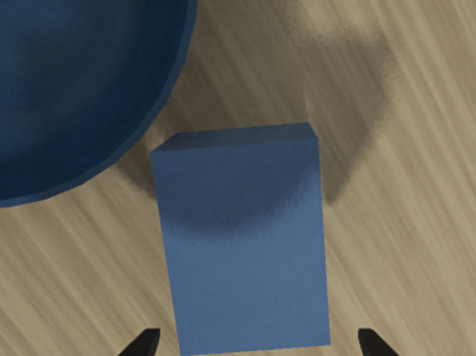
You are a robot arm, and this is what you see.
Input: I need the actual distance from the bowl at (x=21, y=71) to point (x=60, y=206), not the on-screen one. No need to be exact.
Output: approx 62 mm
Input: Which is the more distant of the bowl at (x=21, y=71) and the block at (x=244, y=238)?
Output: The bowl sits farther back.
Input: Find the distance between point (x=75, y=117) and the camera. No need to be exact.
Output: About 198 mm.
Input: Looking at this photo, would you say point (x=432, y=67) is nearer to the camera than point (x=135, y=315)? (yes/no)
Output: Yes.
